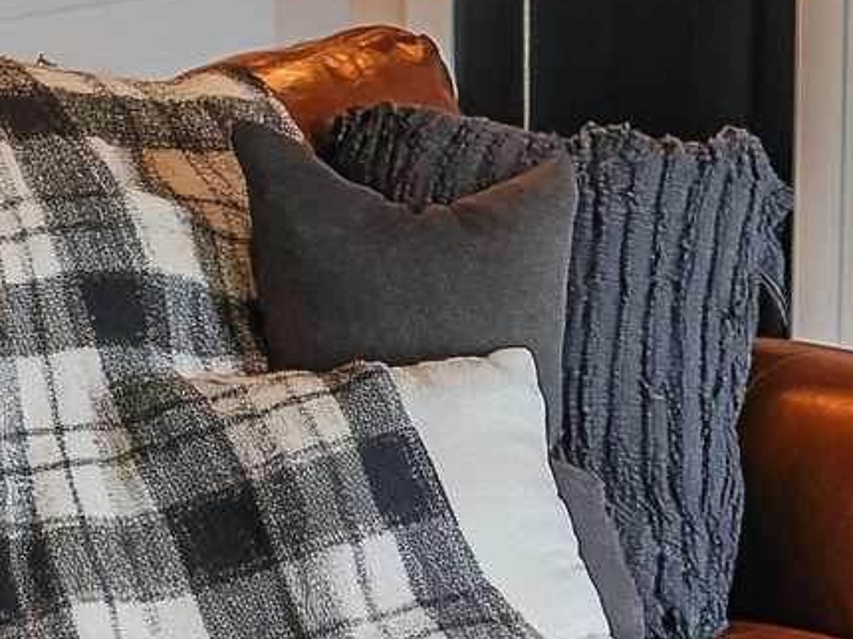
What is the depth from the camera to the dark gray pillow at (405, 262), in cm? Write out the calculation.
Edges: (250, 258), (570, 258)
True size parallel to the image plane ≈ 29.6 cm
Size in pixels = 570 - 250 = 320 px
Focal length ≈ 2980 px
Depth = focal length · true size / size in pixels = 2980 · 29.6 / 320 = 275.6 cm
